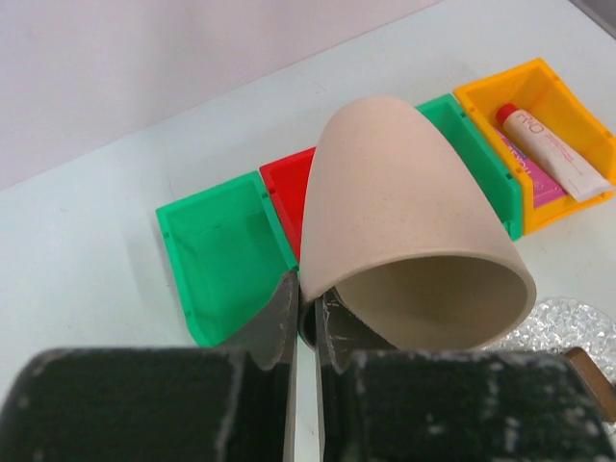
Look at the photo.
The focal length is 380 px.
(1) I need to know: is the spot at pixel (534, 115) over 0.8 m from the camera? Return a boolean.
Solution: False
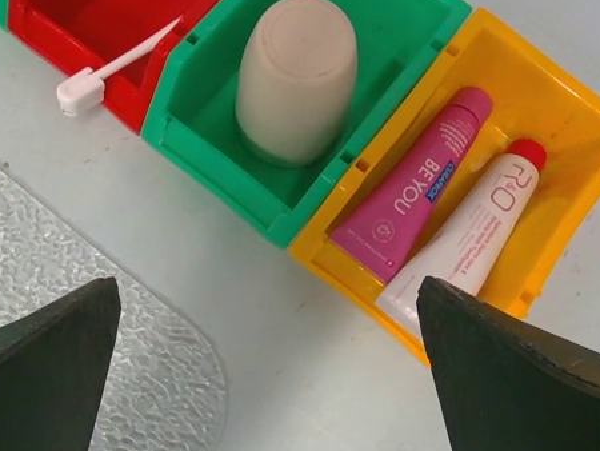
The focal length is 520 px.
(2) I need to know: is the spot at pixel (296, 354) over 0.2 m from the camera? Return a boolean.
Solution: True
